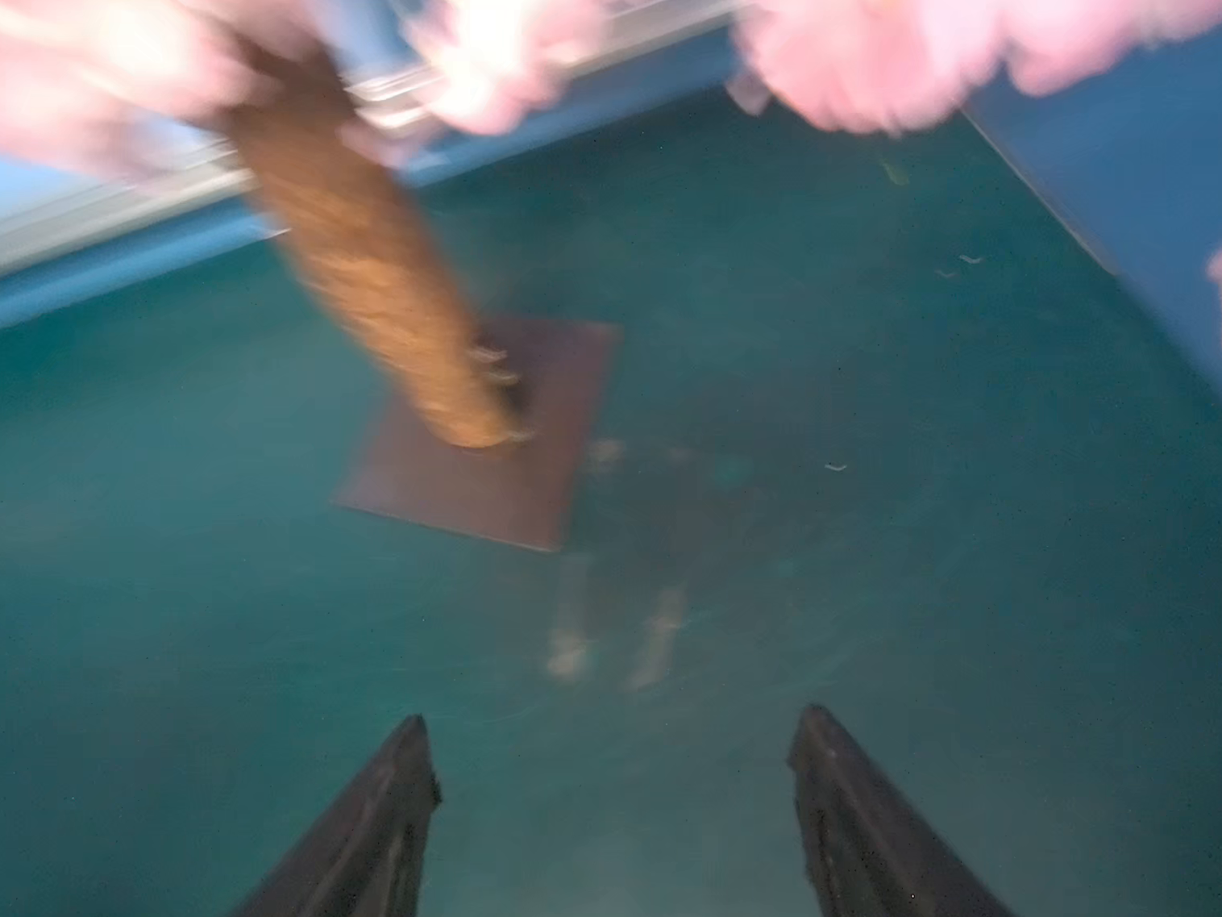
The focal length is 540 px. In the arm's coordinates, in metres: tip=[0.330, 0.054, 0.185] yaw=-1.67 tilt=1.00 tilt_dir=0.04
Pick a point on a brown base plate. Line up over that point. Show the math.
Brown base plate: at (537, 488)
Spot straight below the gripper: (693, 782)
Offset right in the image ≈ -0.083 m
Offset up in the image ≈ 0.147 m
Image right, in the arm's axes = (cos(yaw), sin(yaw)) = (cos(-1.67), sin(-1.67)) = (-0.099, -0.995)
Image up, in the arm's axes = (-sin(yaw), cos(yaw)) = (0.995, -0.099)
Move = offset right × image right + offset up × image up = -0.083 × (-0.099, -0.995) + 0.147 × (0.995, -0.099) = (0.154, 0.068) m
New position = tip + move = (0.330, 0.054) + (0.154, 0.068) = (0.484, 0.122) m
Length of the move = √(0.154² + 0.068²) = 0.168 m
Already lined up (within 0.02 m)? 0.168 ≥ 0.02, so no
